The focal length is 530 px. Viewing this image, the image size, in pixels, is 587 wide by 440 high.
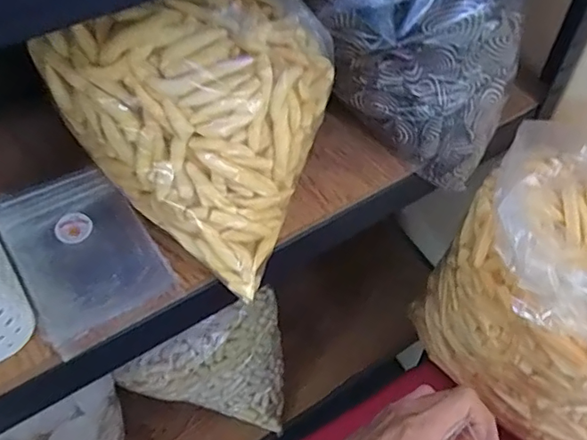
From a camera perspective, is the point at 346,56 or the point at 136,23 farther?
the point at 346,56

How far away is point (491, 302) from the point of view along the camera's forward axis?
0.52 metres

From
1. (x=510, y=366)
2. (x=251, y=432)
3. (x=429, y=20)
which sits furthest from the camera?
(x=251, y=432)

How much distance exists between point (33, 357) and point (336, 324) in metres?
0.65

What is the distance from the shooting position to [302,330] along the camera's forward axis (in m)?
0.99

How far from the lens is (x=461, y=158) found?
0.51 metres

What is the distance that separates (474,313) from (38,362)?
403mm

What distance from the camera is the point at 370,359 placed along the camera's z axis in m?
0.94

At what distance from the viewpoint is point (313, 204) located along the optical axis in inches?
19.73

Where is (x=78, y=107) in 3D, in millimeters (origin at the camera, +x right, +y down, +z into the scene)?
(-155, -81, 421)

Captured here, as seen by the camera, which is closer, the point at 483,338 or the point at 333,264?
the point at 483,338

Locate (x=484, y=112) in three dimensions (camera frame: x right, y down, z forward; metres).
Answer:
(0.182, -0.100, 0.488)

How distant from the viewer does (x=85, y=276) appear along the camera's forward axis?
0.47 metres

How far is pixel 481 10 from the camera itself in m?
0.43

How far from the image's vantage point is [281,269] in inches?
41.46

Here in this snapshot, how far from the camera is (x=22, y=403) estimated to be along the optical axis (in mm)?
434

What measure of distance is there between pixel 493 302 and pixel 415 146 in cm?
17.8

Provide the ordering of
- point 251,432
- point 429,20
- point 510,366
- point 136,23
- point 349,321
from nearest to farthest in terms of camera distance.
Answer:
point 136,23, point 429,20, point 510,366, point 251,432, point 349,321

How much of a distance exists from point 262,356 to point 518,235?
0.51 meters

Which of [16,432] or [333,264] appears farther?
[333,264]

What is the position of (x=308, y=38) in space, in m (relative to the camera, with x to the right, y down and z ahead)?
(0.017, -0.151, 0.459)

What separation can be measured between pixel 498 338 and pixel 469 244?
0.11 m

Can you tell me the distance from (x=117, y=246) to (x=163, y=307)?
0.07m
